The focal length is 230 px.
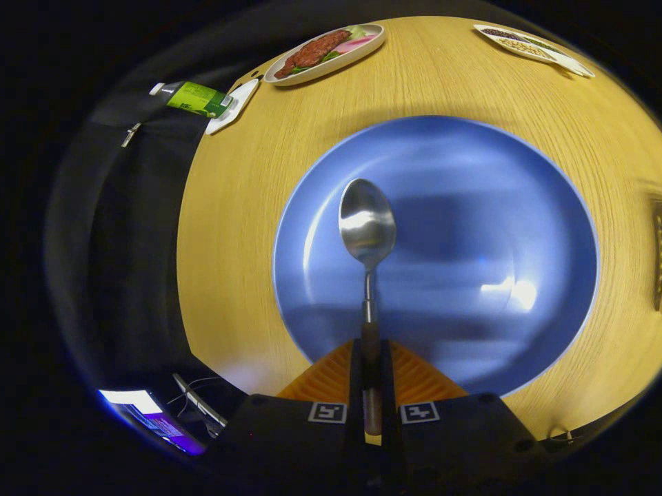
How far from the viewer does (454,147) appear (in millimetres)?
114

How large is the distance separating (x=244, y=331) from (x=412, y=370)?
202 millimetres

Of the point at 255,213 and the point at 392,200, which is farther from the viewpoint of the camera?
the point at 255,213

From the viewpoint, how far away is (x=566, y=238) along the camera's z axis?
73 mm

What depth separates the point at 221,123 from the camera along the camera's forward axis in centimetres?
32.6

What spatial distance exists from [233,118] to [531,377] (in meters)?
0.499

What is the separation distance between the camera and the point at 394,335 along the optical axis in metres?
0.133

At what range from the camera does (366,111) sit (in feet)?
0.548

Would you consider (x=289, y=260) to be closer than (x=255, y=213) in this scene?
Yes

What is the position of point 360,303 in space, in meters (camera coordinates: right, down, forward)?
(0.019, 0.043, 0.147)

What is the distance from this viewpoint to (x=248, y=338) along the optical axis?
226 mm

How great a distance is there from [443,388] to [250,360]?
230 millimetres

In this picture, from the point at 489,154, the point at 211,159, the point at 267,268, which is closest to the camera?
the point at 489,154

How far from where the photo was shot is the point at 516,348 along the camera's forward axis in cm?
8.7

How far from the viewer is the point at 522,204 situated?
0.094 metres

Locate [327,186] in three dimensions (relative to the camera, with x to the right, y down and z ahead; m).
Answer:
(-0.003, -0.050, 0.154)

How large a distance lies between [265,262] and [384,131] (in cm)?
16.3

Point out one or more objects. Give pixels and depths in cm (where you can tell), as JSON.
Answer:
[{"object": "blue plate", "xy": [479, 200], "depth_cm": 11.1}, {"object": "spoon", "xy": [368, 224], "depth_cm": 13.9}, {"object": "wooden tabletop", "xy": [238, 227], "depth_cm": 24.3}, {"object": "green carton", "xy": [198, 100]}, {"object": "small white dish", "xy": [233, 111], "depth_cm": 30.9}]
